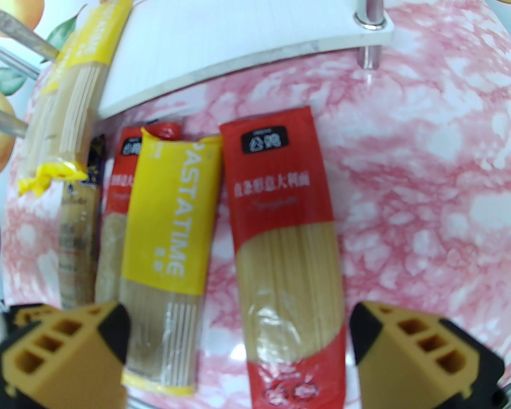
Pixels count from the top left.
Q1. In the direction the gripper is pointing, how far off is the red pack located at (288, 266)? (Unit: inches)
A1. 3.5

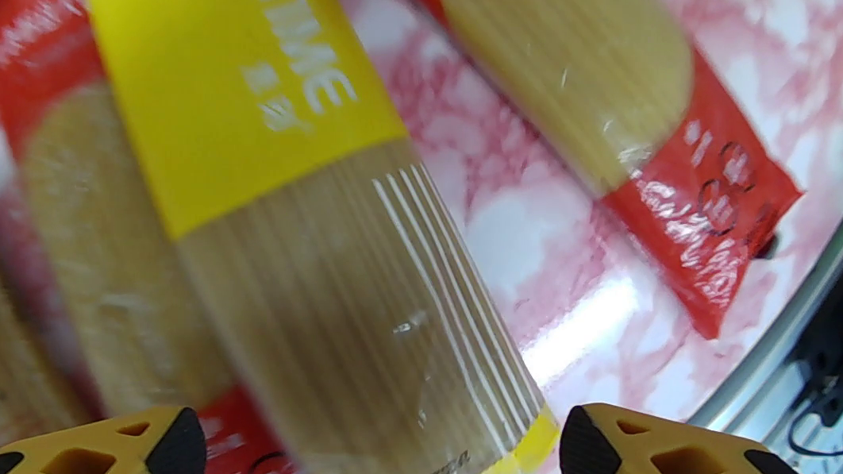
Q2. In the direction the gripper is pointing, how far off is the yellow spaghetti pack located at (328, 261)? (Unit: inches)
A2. 2.5

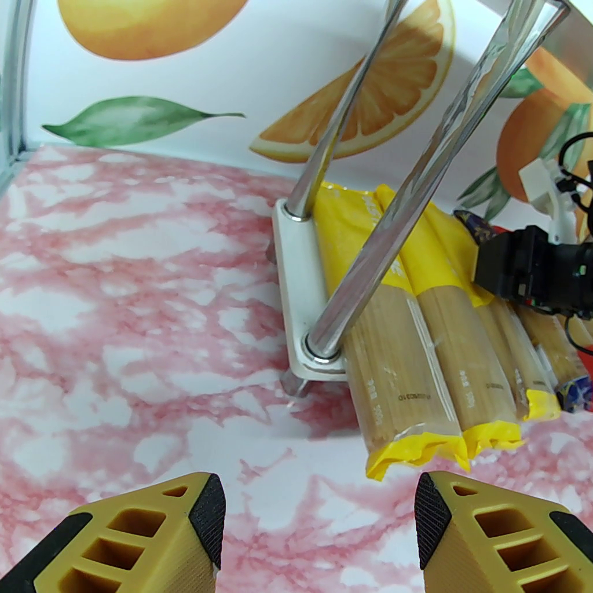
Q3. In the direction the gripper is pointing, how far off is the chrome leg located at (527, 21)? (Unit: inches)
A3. 3.0

